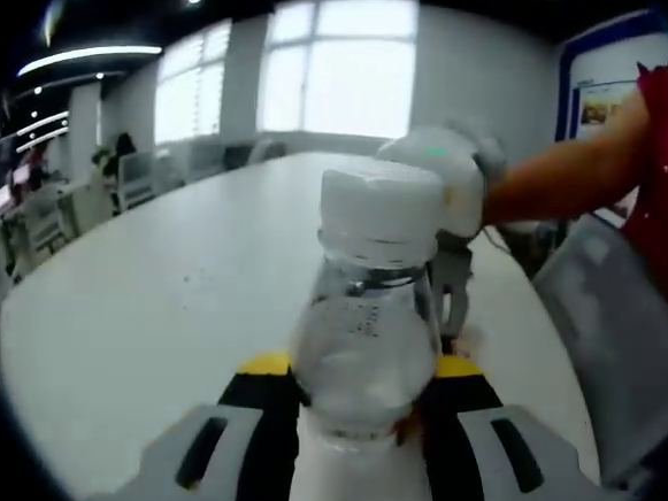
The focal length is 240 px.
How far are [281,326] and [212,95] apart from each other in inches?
142.31

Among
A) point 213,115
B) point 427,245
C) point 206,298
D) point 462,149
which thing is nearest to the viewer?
point 427,245

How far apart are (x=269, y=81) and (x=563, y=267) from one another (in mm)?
3159

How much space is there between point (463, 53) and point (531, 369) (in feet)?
9.025

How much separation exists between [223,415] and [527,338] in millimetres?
379

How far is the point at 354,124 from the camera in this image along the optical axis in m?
2.342

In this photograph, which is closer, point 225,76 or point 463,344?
point 463,344

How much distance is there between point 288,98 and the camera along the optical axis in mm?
2402

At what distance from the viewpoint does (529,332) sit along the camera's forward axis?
265 mm

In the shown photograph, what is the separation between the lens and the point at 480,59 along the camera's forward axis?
5.067 ft

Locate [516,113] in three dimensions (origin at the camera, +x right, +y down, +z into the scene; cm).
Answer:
(180.6, -141.4, 165.1)

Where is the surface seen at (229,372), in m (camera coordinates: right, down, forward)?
(-0.113, 0.128, 0.217)

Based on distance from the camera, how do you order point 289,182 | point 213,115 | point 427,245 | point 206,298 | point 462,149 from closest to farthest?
point 427,245
point 462,149
point 206,298
point 289,182
point 213,115

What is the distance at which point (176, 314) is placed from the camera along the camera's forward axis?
0.280 m

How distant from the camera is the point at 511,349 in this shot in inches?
9.54

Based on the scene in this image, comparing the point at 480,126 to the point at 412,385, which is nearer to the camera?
the point at 412,385

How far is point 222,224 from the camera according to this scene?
1.811ft

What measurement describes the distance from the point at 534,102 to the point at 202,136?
4.179m

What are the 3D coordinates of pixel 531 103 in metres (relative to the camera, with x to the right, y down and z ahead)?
(1.969, -1.526, 1.521)

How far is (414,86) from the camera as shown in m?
1.948

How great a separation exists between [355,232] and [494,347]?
0.308 metres

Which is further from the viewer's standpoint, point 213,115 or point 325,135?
point 213,115

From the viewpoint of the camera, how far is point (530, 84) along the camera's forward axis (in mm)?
1423
